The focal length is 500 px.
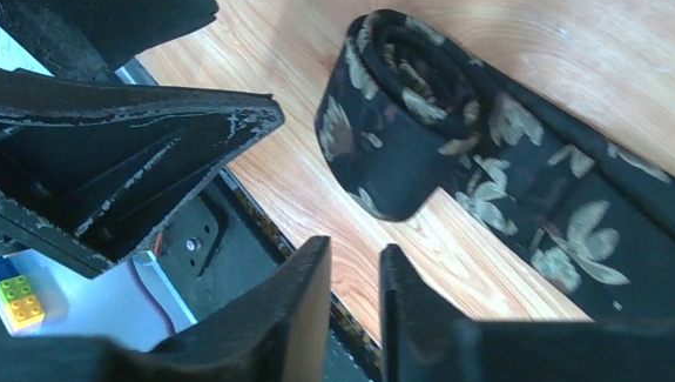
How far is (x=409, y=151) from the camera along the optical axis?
0.19 meters

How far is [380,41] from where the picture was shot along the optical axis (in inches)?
8.37

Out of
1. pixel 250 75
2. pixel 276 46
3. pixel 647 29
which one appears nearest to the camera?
pixel 647 29

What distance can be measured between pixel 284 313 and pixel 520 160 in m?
0.14

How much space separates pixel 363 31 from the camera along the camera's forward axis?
211 mm

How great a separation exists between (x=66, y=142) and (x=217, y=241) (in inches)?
9.33

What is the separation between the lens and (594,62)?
192 mm

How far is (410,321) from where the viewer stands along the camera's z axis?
0.09 m

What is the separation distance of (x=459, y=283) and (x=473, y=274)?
0.01 metres

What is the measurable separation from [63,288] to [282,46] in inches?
18.41

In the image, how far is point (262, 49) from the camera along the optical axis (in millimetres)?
316

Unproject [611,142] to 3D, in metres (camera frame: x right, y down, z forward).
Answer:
(0.107, -0.019, 0.189)

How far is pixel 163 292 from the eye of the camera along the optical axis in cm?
45.4

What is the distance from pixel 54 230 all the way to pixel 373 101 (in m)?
0.12

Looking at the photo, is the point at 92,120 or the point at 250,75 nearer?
the point at 92,120

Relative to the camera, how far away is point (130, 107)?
5.94 inches

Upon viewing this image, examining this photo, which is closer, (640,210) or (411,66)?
(640,210)

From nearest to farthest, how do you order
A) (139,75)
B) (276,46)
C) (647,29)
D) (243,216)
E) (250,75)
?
(647,29) → (276,46) → (250,75) → (243,216) → (139,75)

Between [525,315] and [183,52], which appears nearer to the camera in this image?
[525,315]

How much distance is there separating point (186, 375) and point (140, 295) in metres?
0.47

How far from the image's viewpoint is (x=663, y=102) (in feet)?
0.59

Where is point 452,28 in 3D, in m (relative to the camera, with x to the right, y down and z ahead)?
(0.053, -0.075, 0.229)

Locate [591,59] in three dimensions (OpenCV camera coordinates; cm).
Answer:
(10.1, -5.2, 19.2)
